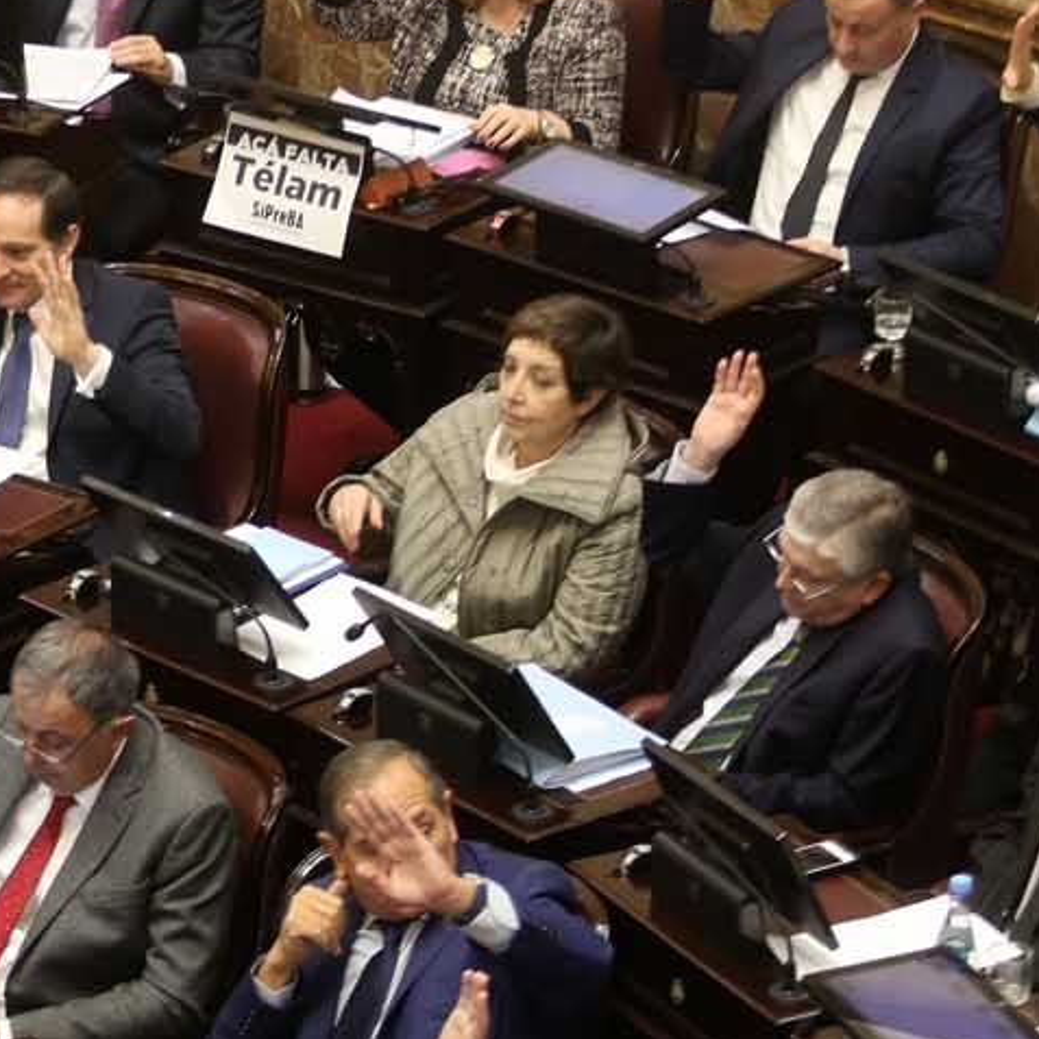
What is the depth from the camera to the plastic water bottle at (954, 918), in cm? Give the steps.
Edges: (969, 874), (954, 957)
Real span across the line of sight ≈ 11.7 cm
Span in pixels = √((969 − 954)² + (957 − 874)²) = 84 px
Focal length ≈ 7570 px
Depth = focal length × real span / span in pixels = 7570 × 11.7 / 84 = 1054.4 cm
